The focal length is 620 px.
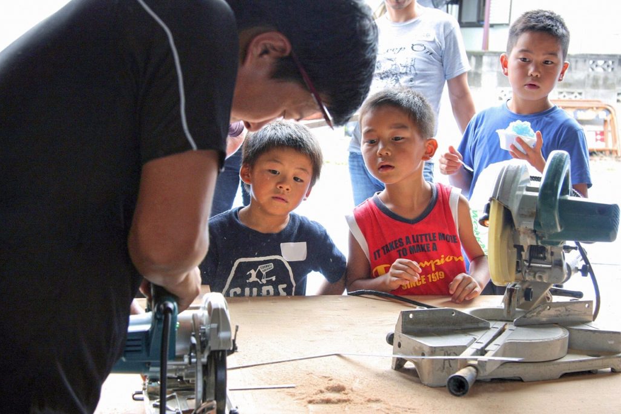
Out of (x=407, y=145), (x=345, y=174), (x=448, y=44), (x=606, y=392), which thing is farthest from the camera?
(x=345, y=174)

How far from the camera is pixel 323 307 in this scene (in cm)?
183

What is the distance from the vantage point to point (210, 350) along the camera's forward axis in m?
1.00

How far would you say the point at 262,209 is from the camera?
2.19 m

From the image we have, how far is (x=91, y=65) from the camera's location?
83cm

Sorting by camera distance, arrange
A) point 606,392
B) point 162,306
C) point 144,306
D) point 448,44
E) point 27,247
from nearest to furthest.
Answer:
point 27,247
point 162,306
point 606,392
point 144,306
point 448,44

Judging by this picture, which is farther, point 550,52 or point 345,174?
point 345,174

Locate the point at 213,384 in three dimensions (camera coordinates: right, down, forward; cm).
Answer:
(-16, 29, 100)

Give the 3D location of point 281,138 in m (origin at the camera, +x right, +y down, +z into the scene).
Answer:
(-0.10, -0.24, 2.17)

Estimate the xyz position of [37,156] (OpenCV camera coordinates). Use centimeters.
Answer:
(-36, -7, 83)

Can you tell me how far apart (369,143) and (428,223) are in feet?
1.19

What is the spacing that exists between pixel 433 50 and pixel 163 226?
2.26 m

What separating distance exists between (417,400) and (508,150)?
141 cm

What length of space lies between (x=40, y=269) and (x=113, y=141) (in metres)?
0.20

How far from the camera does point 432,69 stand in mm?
2858

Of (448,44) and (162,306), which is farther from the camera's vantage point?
(448,44)

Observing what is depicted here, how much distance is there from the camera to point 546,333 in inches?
55.5

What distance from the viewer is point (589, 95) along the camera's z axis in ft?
35.9

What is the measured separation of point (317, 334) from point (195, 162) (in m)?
0.86

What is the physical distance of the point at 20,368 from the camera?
82 cm

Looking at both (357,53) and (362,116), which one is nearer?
(357,53)

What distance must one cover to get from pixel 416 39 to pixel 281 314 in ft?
5.41

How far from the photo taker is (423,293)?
7.07ft
